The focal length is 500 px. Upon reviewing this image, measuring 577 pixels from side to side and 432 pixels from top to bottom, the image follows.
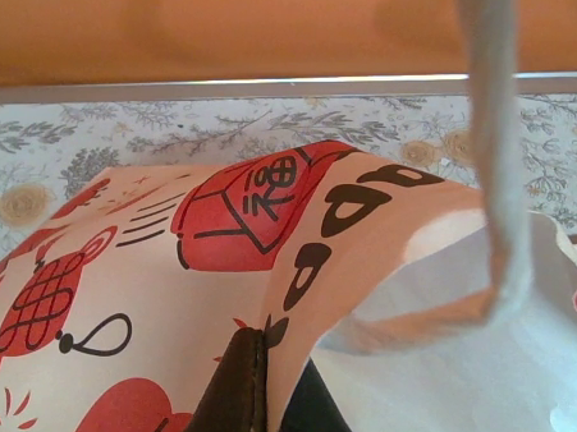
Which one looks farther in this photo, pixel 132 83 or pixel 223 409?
pixel 132 83

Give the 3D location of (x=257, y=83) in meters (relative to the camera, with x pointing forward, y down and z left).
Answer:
(0.458, -0.123, 0.029)

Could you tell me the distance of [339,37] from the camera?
0.444 metres

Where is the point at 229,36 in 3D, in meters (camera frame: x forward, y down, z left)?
(0.437, -0.162, 0.053)

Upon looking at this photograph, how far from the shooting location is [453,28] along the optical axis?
44.1 centimetres

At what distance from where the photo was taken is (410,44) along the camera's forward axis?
452mm

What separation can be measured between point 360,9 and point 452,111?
0.388ft

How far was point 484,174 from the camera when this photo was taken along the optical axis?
1.326ft

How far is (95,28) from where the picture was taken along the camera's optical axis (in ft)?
1.392

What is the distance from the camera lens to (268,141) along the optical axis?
0.415 m

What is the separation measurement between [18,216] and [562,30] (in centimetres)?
48.7

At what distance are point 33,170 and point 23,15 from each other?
0.140 metres

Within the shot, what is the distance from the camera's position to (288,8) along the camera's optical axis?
417mm

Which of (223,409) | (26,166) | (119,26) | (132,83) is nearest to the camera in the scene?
(223,409)

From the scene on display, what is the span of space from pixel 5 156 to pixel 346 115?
0.957 ft

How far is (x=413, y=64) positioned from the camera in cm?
47.1

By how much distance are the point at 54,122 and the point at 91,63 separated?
72mm

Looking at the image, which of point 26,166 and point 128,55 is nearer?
point 26,166

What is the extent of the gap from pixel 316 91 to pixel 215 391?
15.99 inches

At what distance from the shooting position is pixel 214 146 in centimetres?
41.2

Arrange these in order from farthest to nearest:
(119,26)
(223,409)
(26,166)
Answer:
(119,26) → (26,166) → (223,409)

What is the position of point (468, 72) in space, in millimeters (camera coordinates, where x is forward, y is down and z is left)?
(461, -133, -165)
